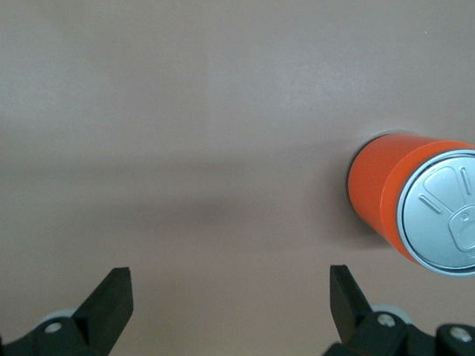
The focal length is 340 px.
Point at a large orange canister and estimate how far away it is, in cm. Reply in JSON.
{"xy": [444, 199], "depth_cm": 42.9}
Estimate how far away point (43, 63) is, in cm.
60.2
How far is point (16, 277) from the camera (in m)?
0.654
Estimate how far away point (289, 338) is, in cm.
66.3
